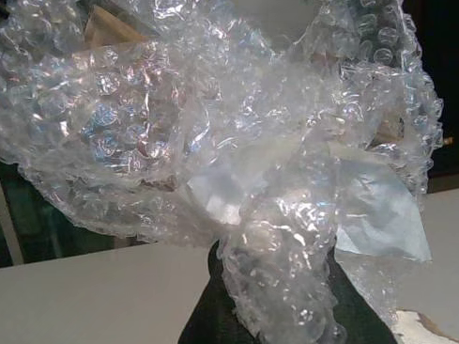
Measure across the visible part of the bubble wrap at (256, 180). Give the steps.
Physical size ≈ 11.7 cm
Opposite edges: (30, 180), (426, 180)
Size in pixels = 426 - 30 = 396 px
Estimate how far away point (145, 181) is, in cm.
10.0
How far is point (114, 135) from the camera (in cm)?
10.1
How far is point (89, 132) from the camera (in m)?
0.102
